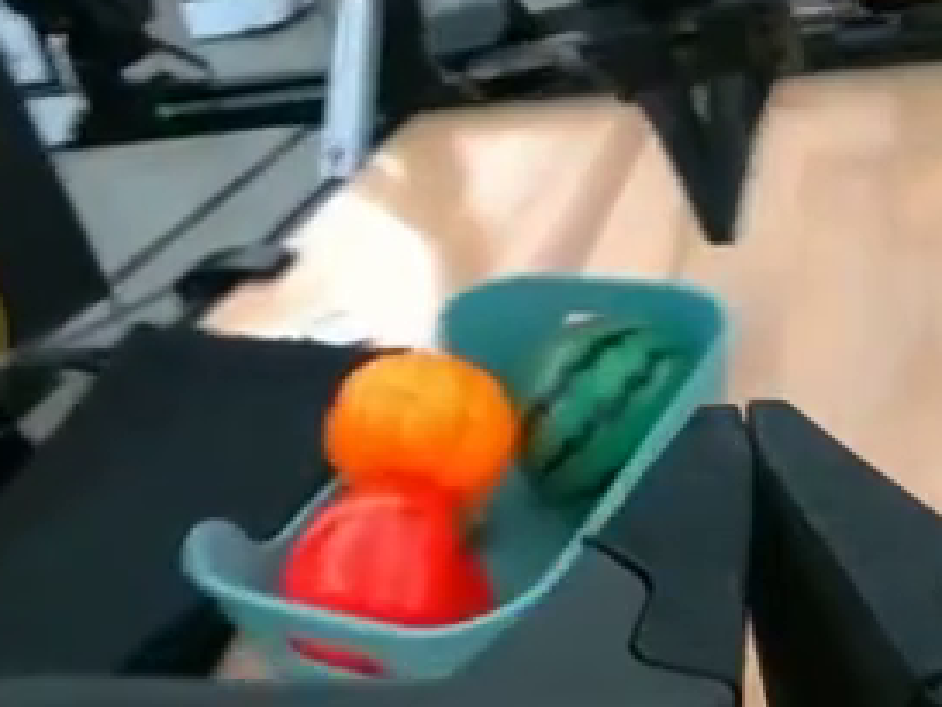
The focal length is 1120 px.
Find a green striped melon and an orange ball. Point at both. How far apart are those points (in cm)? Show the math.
Green striped melon: at (612, 367), depth ≈ 32.6 cm
Orange ball: at (422, 419), depth ≈ 30.1 cm
Difference in the image plane ≈ 5.2 cm
Depth difference = 32.6 - 30.1 = 2.5 cm
Distance = √(difference in the image plane² + depth difference²) = √(5.2² + 2.5²) = 5.8 cm
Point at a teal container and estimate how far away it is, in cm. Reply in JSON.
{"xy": [505, 315], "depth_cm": 36.4}
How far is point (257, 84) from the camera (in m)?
0.821
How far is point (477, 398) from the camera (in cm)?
31.1
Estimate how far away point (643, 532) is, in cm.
7.5
